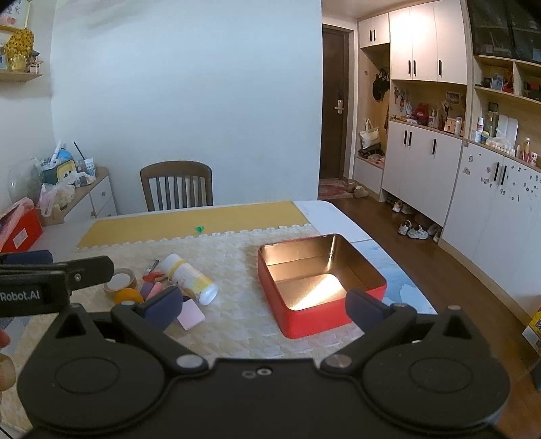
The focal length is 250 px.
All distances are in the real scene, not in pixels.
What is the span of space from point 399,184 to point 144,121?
2.35 metres

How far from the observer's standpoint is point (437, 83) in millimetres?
1536

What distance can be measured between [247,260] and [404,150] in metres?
2.31

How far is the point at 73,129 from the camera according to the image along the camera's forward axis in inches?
41.09

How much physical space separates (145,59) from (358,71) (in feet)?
8.47

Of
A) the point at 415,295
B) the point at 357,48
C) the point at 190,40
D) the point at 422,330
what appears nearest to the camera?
the point at 422,330

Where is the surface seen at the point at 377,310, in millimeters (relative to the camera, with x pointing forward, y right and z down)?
(96, 47, 34)

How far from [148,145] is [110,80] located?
460 millimetres

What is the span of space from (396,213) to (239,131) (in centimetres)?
194.9

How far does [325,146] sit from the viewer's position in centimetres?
305.8

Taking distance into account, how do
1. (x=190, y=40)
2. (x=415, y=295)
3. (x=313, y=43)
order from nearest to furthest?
(x=415, y=295), (x=190, y=40), (x=313, y=43)

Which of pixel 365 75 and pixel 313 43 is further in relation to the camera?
pixel 365 75

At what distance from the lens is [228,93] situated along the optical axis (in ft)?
3.94

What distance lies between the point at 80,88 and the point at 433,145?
8.639 ft

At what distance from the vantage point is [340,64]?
2570 millimetres

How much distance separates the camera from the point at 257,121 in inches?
51.55

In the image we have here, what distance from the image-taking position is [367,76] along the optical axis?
2548 millimetres

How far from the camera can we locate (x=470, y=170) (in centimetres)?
140.5

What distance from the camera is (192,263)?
20.79 inches

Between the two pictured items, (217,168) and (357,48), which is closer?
(217,168)

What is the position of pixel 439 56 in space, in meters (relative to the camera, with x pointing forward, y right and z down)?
(1.339, 1.469, -1.472)

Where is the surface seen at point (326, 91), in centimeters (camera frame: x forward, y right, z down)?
(272.5, 76.7, -174.5)

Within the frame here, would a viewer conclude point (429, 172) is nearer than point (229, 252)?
No
